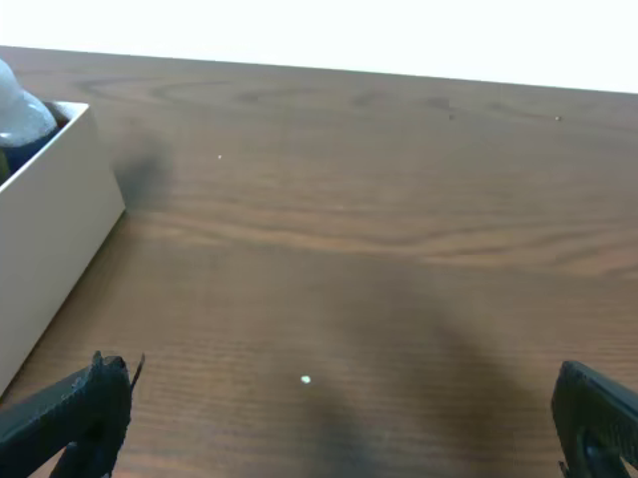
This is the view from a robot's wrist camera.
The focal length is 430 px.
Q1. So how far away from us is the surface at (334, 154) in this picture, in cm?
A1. ~43.2 centimeters

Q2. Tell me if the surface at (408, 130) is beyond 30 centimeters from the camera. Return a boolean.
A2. true

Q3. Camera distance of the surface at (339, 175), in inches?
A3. ~16.0 inches

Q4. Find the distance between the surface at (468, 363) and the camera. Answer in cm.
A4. ~26.5 centimeters

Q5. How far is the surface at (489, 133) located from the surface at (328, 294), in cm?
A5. ~29.5 centimeters

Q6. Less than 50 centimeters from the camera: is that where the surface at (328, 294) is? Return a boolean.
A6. true

